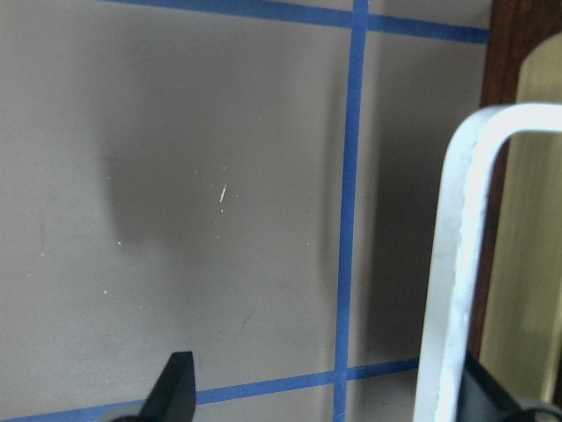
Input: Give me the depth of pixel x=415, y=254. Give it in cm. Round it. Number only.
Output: 30
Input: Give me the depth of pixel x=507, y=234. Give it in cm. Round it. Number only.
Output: 19
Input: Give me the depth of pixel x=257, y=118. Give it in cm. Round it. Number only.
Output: 25
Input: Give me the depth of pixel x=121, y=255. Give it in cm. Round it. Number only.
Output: 24
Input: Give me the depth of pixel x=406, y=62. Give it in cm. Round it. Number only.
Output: 27
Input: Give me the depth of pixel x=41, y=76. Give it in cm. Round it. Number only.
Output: 21
